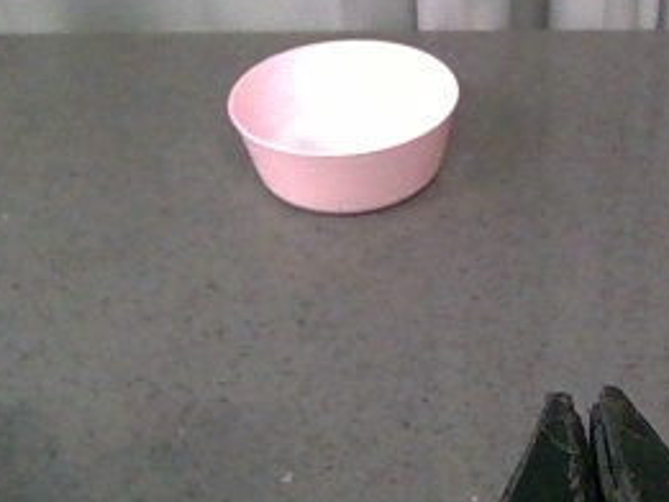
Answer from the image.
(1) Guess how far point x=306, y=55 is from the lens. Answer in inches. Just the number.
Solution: 22.9
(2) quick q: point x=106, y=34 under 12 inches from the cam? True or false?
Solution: False.
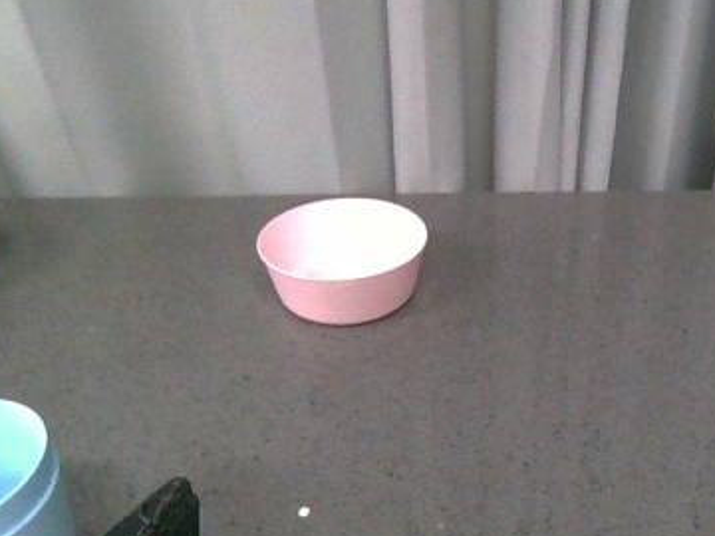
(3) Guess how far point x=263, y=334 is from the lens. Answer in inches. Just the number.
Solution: 21.5
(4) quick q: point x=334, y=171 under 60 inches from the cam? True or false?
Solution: True.
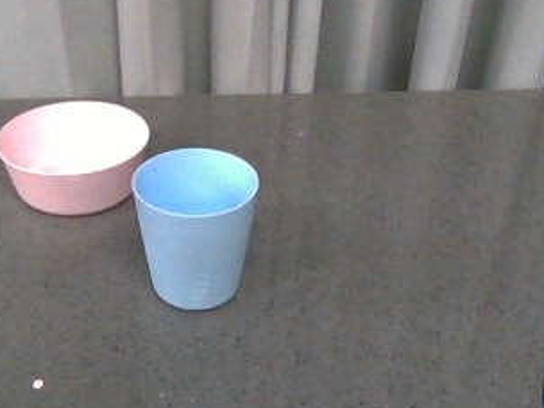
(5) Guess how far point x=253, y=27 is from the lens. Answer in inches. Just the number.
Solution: 26.9
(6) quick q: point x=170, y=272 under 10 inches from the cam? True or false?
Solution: False.
